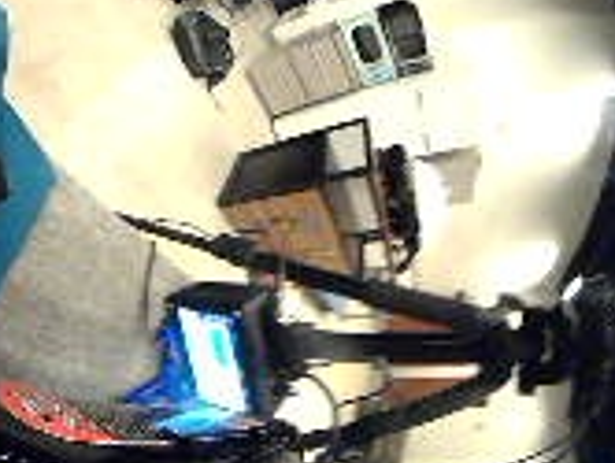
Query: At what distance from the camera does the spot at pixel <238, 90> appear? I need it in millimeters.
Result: Looking through the camera, the spot at pixel <238, 90> is about 1574 millimeters away.
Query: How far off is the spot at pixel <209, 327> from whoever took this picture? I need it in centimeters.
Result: From the lens, the spot at pixel <209, 327> is about 24 centimeters away.
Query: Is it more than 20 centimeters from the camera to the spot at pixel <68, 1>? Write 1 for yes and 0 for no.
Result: 1
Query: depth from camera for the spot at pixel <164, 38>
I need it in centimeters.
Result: The camera is separated from the spot at pixel <164, 38> by 100 centimeters.
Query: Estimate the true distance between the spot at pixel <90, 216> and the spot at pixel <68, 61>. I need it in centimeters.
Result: The estimated distance from the spot at pixel <68, 61> to the spot at pixel <90, 216> is 87 centimeters.
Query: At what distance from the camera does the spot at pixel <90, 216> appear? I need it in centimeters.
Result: From the lens, the spot at pixel <90, 216> is about 19 centimeters away.
